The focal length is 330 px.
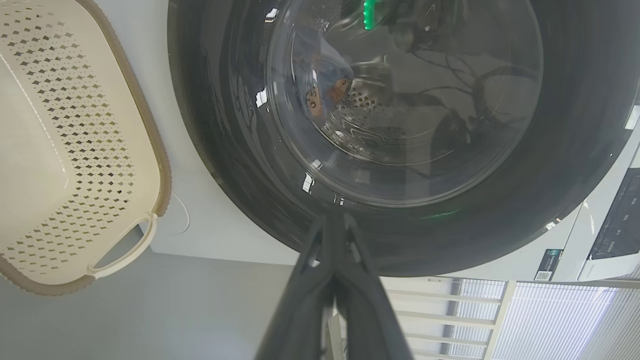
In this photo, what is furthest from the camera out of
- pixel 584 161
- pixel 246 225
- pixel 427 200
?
pixel 246 225

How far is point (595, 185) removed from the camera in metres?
0.303

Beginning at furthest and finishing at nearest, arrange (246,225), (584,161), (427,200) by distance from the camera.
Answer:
1. (246,225)
2. (427,200)
3. (584,161)

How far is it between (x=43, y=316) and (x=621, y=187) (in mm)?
738

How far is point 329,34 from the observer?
0.334 m

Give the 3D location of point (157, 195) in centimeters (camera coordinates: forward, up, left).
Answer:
(44.8, -2.1, 22.1)

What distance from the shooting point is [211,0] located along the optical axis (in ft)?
0.972

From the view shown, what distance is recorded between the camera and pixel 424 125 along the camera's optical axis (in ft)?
1.162

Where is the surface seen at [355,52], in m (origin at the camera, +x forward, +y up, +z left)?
(0.338, 0.138, -0.038)

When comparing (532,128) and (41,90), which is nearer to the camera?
(532,128)

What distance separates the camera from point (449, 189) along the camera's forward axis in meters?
0.367

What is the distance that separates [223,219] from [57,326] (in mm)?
255

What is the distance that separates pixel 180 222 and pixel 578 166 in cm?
54.2

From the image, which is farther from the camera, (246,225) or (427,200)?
(246,225)

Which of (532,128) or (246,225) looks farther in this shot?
(246,225)

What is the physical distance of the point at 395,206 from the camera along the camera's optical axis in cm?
39.0

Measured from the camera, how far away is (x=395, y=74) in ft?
1.107

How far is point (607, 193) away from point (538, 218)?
10.6cm

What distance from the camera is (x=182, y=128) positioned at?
0.429 meters

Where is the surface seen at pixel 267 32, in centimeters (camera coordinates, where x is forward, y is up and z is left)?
(32.6, 15.3, 5.4)

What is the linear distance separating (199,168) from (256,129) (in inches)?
5.44

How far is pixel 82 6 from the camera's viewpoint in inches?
12.91

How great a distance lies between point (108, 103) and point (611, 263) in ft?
2.309
